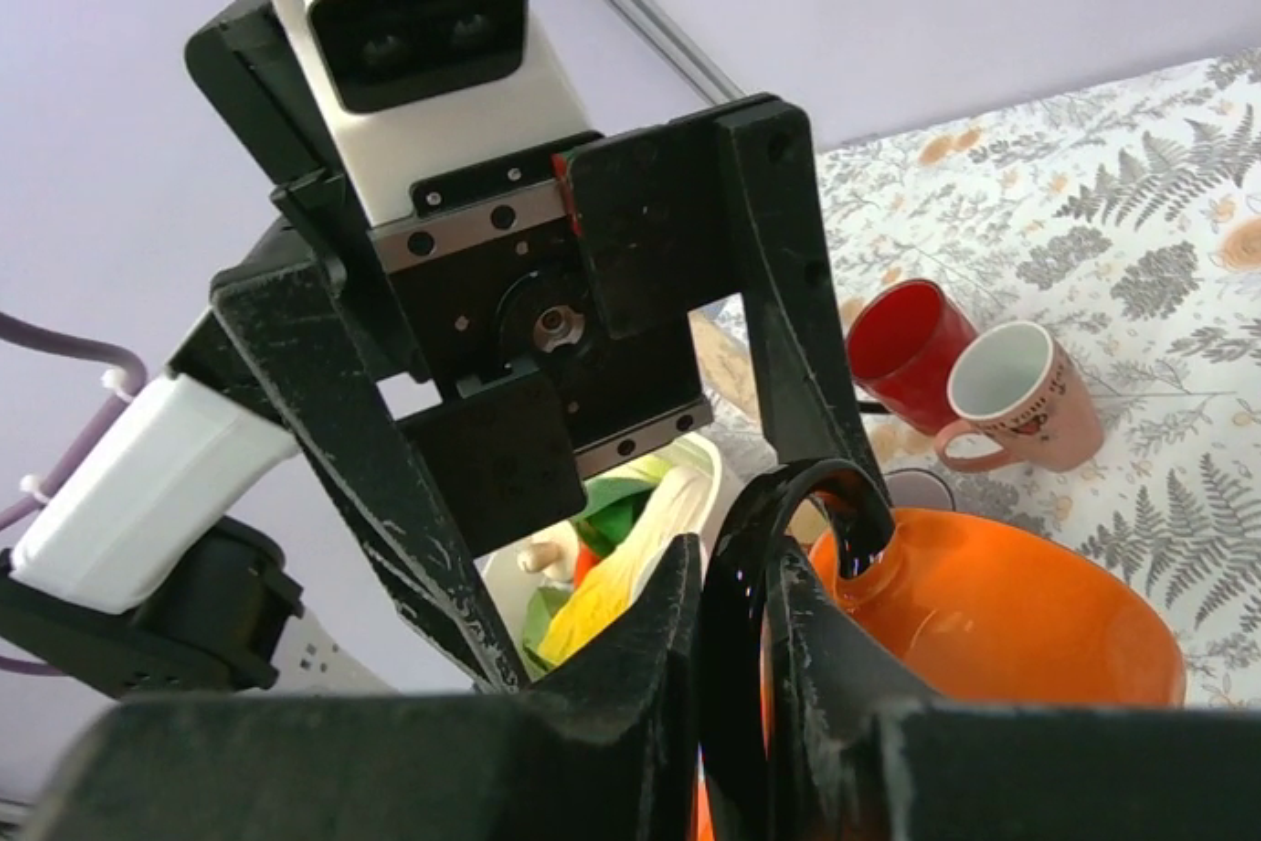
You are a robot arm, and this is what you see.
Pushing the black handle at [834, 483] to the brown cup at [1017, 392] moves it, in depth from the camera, farther
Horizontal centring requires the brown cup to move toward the left.
